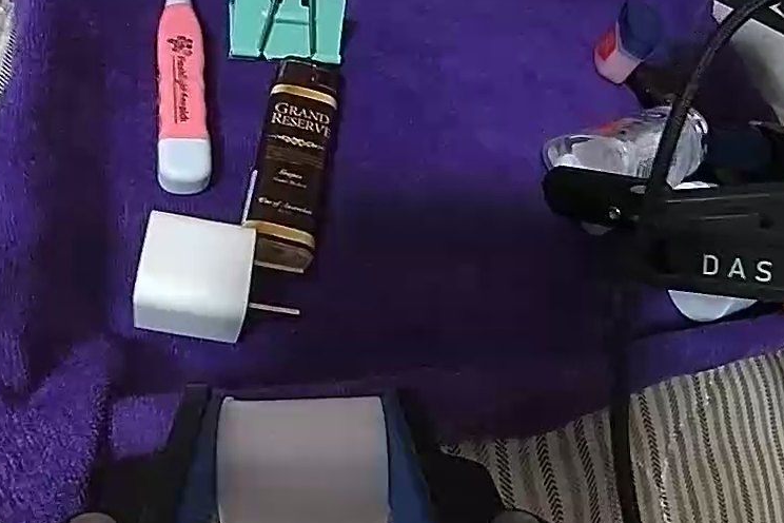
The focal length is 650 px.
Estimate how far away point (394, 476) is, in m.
0.101
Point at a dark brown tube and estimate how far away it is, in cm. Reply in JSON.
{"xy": [295, 174], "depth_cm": 19.9}
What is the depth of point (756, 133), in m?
0.217
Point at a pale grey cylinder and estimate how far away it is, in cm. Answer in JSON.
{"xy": [302, 485], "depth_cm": 10.1}
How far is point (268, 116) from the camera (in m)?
0.210
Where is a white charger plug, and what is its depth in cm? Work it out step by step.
Pixel: (192, 290)
Edge pixels: (185, 336), (203, 219)
Span in the image = sqrt((203 - 185)^2 + (336 - 219)^2) = 118 px
Actual span: about 3.0 cm
Distance from the camera = focal length * actual span / span in the image = 650 * 3.0 / 118 = 16.5 cm
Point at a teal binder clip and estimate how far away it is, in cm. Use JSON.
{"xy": [287, 23], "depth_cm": 22.7}
